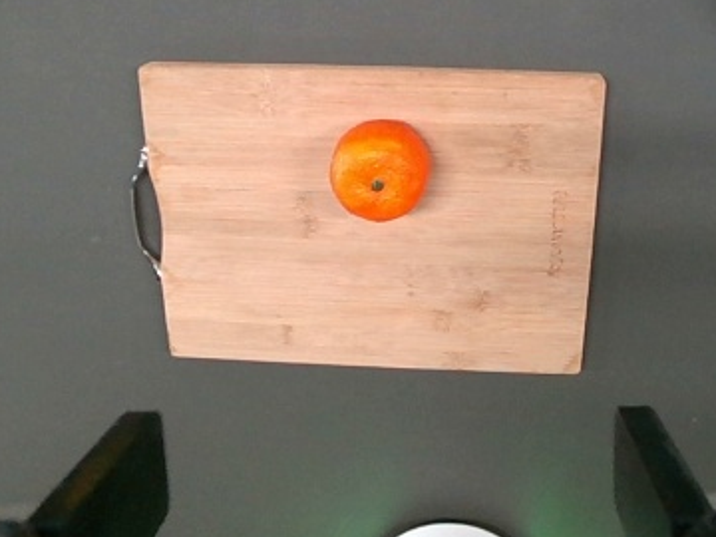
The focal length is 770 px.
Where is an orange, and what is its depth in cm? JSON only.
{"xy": [380, 170], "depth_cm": 50.3}
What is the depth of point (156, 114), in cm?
55.7
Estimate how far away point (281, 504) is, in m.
0.674
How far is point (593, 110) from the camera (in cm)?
54.0
